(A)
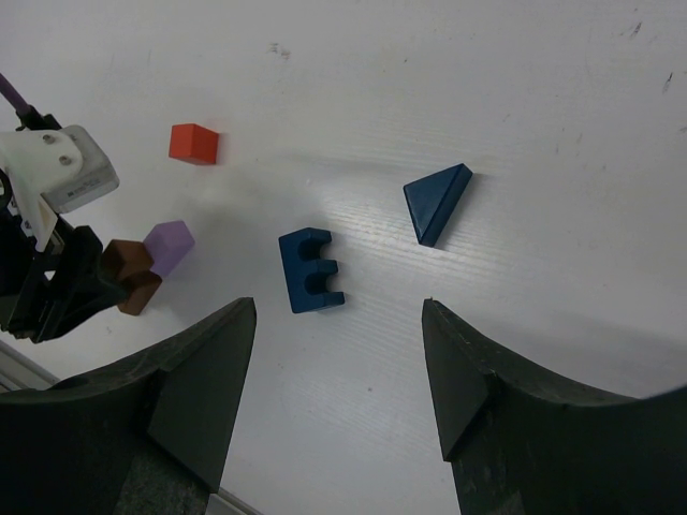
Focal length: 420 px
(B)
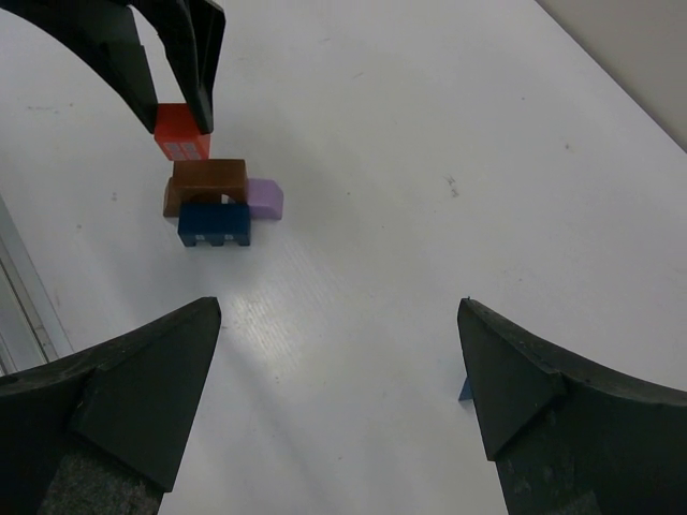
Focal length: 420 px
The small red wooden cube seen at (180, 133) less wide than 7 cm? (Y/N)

Y.

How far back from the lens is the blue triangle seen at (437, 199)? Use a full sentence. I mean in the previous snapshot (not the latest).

The blue triangle seen at (437, 199) lies at roughly 26.3 cm from the camera.

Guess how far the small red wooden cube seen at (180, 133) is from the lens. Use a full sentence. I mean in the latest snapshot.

The z-distance from the camera to the small red wooden cube seen at (180, 133) is 28.6 cm.

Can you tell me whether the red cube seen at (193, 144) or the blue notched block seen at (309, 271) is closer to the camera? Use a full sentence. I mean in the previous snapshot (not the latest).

When the red cube seen at (193, 144) and the blue notched block seen at (309, 271) are compared by distance to the camera, the closer is the blue notched block.

